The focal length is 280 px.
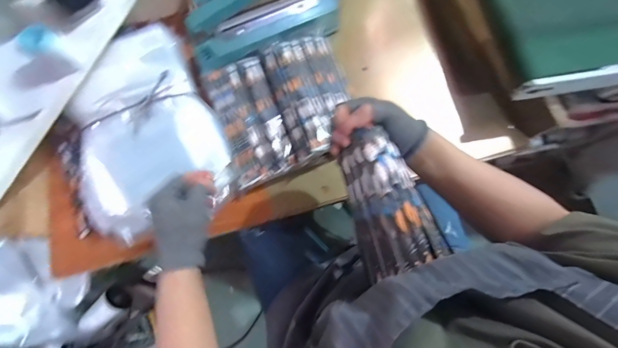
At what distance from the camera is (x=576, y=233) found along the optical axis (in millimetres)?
288

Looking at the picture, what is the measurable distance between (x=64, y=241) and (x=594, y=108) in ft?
3.490

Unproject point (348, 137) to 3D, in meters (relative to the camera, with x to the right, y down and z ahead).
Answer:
(0.048, -0.045, 0.345)

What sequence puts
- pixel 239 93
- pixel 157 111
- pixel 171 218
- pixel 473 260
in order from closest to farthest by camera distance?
1. pixel 473 260
2. pixel 171 218
3. pixel 157 111
4. pixel 239 93

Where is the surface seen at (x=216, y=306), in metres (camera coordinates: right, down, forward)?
(-0.304, 0.436, 0.935)

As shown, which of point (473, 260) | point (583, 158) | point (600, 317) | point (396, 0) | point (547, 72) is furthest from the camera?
point (583, 158)

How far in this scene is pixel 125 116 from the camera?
1.572 feet

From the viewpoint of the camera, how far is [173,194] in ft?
1.141

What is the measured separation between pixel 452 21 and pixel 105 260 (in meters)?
0.853

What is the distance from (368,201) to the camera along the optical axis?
0.335 meters

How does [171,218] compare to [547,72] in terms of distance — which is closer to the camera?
[171,218]

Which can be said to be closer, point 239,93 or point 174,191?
point 174,191

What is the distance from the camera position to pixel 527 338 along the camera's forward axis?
20.4 centimetres

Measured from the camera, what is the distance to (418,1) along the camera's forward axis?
26.47 inches

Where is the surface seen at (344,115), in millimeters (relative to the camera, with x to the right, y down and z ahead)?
(43, -71, 348)

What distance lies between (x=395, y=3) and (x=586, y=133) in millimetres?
628

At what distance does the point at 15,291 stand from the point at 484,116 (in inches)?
44.20

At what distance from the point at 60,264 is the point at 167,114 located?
30.2 centimetres

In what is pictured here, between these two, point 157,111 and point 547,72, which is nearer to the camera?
point 157,111

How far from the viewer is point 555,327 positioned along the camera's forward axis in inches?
7.75

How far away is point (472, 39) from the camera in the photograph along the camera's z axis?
62.7 centimetres

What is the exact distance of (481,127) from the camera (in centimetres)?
56.8

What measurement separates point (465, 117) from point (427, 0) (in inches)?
12.49
